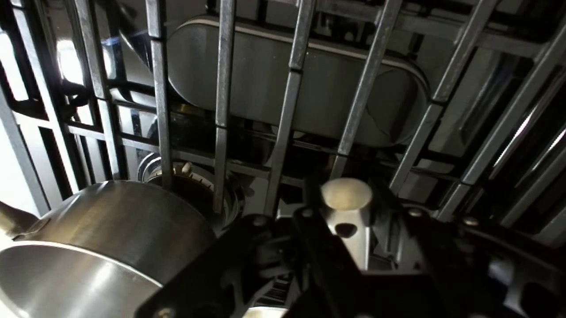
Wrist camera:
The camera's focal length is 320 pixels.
[request] Point x=10, y=240 and the metal handle seen at x=346, y=215: which of them is farther from the lens?
[reply] point x=10, y=240
[request] What depth would a depth sensor at the camera report for the stove grates seen at x=286, y=111? I need it in centimetres.
[reply] about 24.8 centimetres
[request] Need the farther of point x=30, y=105 and point x=444, y=79 from the camera.
[reply] point x=30, y=105
[request] How far is point x=368, y=120 from where the picture was taken? I need it in centimetres.
[reply] about 27.6 centimetres
[request] What's the difference between how far point x=165, y=268 is and how far point x=385, y=228 is from the camera? I need it in centimetres.
[reply] about 10.8 centimetres
[request] How far is point x=444, y=79 to the stove grates seen at x=286, y=111? I need it in centimetres.
[reply] about 11.0 centimetres
[request] So how far is the metal handle seen at x=346, y=215 from point x=10, y=240? I need it in centimetres.
[reply] about 26.7 centimetres
[request] Give me the depth of point x=284, y=82. I need it in centimetres.
[reply] about 27.0 centimetres
